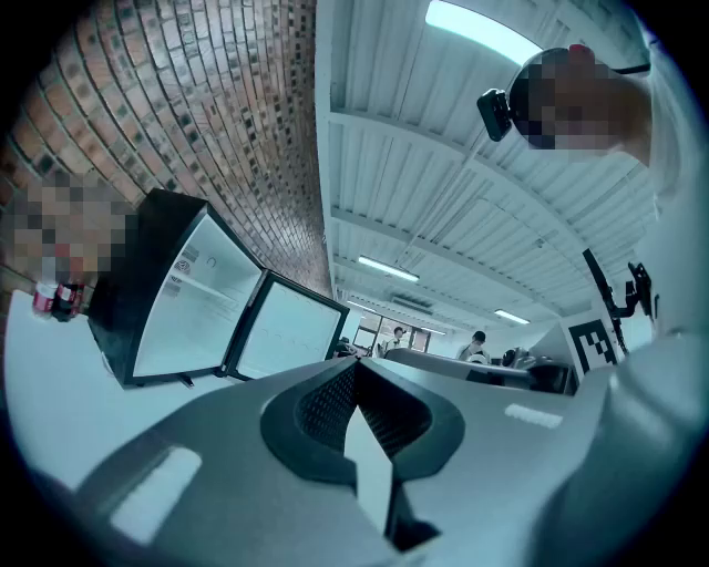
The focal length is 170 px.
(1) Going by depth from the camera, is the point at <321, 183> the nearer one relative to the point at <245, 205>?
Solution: No.
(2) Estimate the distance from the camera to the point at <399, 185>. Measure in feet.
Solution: The point at <399, 185> sits about 6.1 feet away.
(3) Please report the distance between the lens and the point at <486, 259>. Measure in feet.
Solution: 7.9 feet, roughly.
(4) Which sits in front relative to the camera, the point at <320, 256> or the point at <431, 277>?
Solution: That would be the point at <320, 256>.
